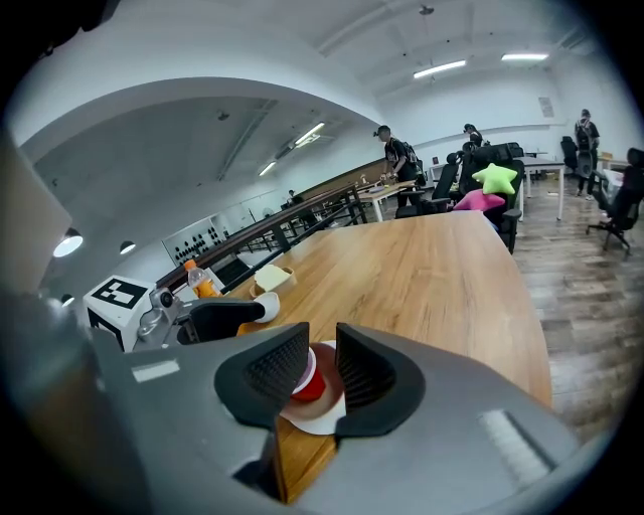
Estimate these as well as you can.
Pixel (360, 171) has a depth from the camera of 514.5 cm.
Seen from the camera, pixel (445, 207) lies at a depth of 102.6 cm.
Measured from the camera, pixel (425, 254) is 40.1 cm away.
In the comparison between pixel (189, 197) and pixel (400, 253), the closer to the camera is pixel (400, 253).
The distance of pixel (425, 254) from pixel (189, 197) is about 708.9 cm.
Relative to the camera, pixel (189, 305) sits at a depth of 16.5 cm.
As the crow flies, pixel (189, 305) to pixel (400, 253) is 53.4 cm.
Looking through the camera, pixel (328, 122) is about 419.1 cm away.
